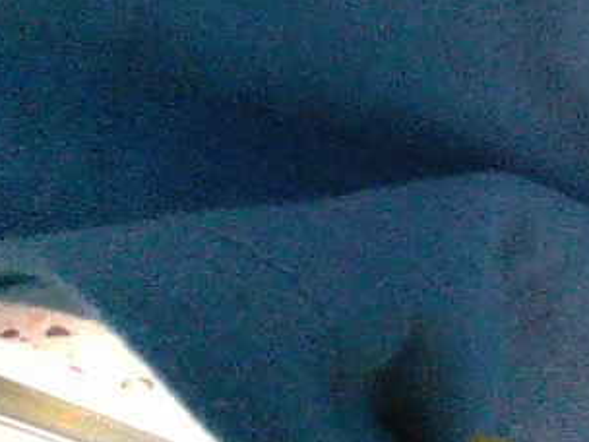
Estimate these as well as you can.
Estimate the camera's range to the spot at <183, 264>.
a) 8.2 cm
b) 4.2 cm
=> a)
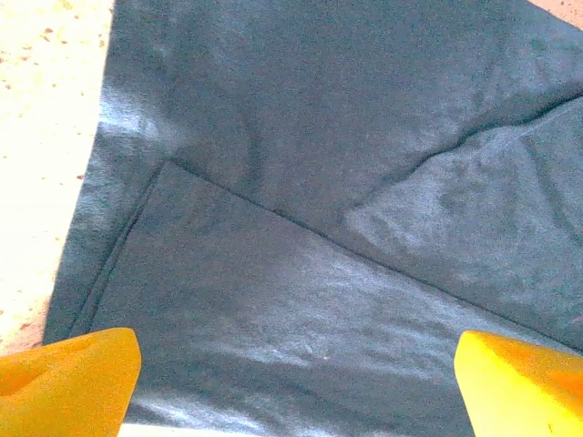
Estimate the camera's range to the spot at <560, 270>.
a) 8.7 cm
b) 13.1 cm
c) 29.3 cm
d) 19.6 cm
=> c)
